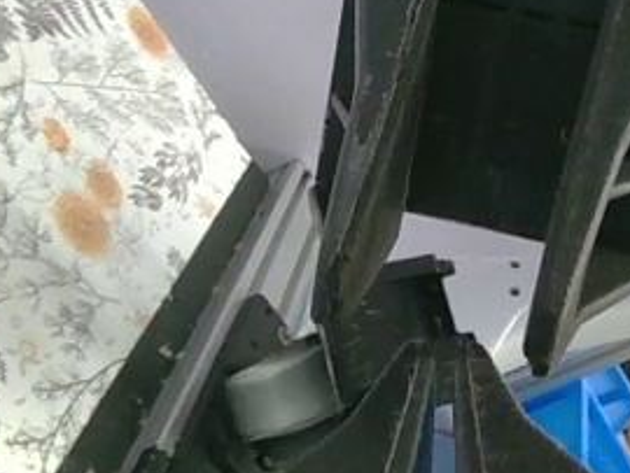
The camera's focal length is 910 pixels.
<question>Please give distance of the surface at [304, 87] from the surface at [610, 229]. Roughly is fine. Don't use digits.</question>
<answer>Six hundred fifteen millimetres.</answer>
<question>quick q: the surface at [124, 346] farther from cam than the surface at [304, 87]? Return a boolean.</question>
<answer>False</answer>
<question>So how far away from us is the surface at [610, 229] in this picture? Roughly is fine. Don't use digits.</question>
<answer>One hundred ninety-three millimetres.</answer>
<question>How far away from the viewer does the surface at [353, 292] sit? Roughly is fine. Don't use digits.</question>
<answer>One hundred fifty-three millimetres.</answer>
